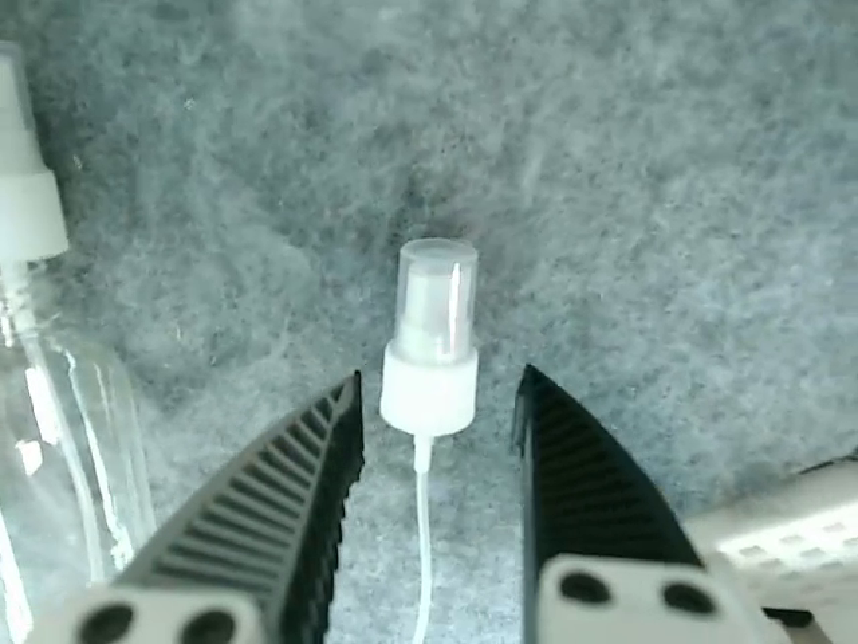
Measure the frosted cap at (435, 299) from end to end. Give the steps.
True size ≈ 2.8 cm
Opposite edges: (432, 364), (438, 238)
Size in pixels = sqrt((438 - 432)^2 + (364 - 238)^2) = 126 px
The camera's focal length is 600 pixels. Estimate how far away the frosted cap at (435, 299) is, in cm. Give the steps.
Depth = focal length * true size / size in pixels = 600 * 2.8 / 126 = 13.3 cm
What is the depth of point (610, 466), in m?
0.10
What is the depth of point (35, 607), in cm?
19.7
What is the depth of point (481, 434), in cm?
16.3
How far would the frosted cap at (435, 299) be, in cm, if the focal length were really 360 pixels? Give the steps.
Depth = focal length * true size / size in pixels = 360 * 2.8 / 126 = 8.0 cm
